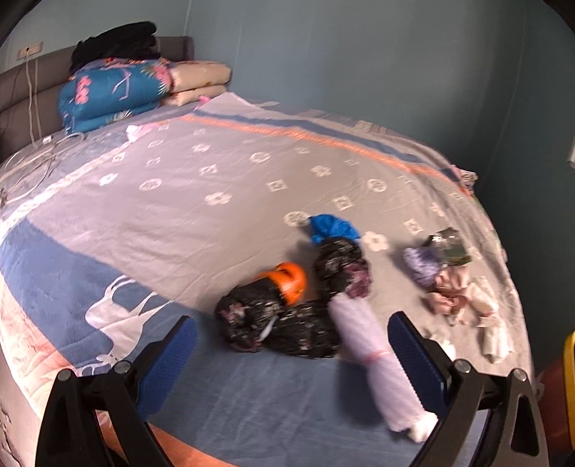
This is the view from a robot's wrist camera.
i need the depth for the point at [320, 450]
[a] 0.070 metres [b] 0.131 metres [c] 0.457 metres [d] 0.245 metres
b

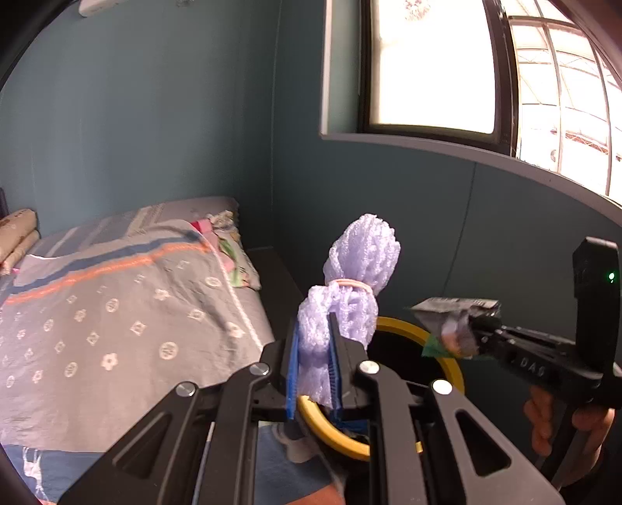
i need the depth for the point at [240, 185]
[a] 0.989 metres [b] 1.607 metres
b

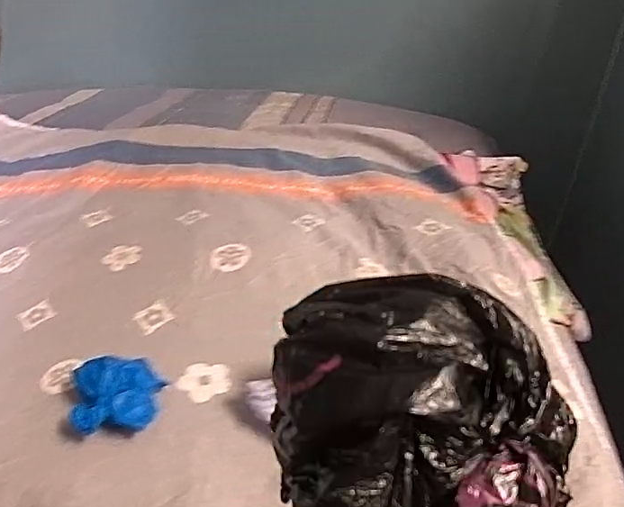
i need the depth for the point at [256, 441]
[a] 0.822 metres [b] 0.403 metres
b

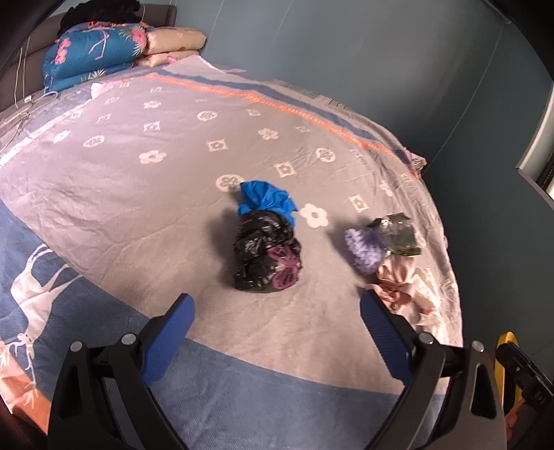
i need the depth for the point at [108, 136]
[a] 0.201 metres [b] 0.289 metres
b

